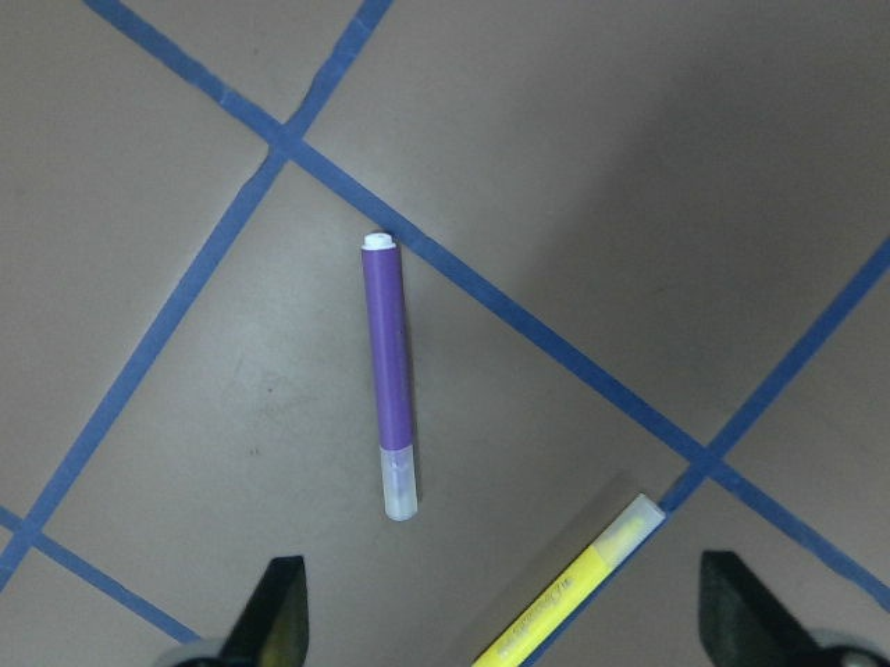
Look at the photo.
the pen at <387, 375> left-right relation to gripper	Left.
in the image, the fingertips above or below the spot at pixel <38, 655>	Above.
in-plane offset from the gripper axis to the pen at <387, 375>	Left by 0.041 m; up by 0.024 m.
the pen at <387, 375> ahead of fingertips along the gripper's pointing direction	0.136 m.
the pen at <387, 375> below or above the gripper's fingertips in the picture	Above.
